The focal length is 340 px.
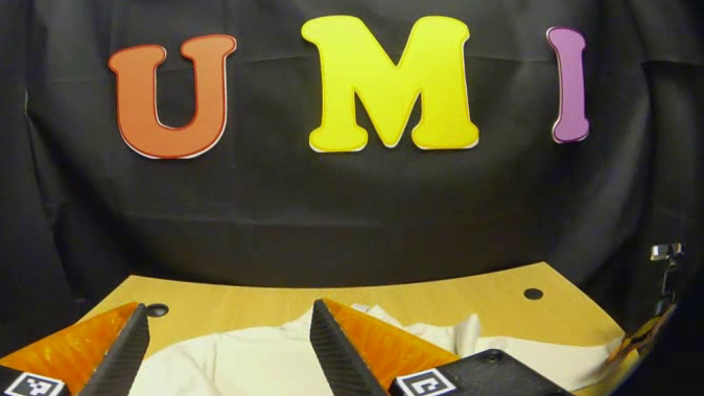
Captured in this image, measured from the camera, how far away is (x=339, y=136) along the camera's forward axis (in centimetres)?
61.5

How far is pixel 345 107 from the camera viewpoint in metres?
0.60

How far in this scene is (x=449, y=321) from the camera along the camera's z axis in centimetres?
61.2

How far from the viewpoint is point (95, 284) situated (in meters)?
0.69

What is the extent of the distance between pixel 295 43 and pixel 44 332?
1.08 meters

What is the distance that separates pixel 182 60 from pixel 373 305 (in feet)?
2.29

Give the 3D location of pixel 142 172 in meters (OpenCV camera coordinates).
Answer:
(-0.446, -0.057, 0.614)

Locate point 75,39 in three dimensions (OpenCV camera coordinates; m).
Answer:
(-0.620, -0.435, 0.500)

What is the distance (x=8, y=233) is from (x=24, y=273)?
136mm

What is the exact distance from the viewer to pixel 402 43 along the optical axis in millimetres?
587

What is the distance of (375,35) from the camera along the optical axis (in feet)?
1.90

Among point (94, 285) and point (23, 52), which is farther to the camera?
point (94, 285)

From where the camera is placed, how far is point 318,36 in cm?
57.0

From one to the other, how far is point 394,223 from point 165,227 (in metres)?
0.49

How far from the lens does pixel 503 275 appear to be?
30.52 inches

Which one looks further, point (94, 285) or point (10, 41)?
point (94, 285)

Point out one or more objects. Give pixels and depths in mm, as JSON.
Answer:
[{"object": "wooden table", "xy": [487, 306], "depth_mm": 665}]
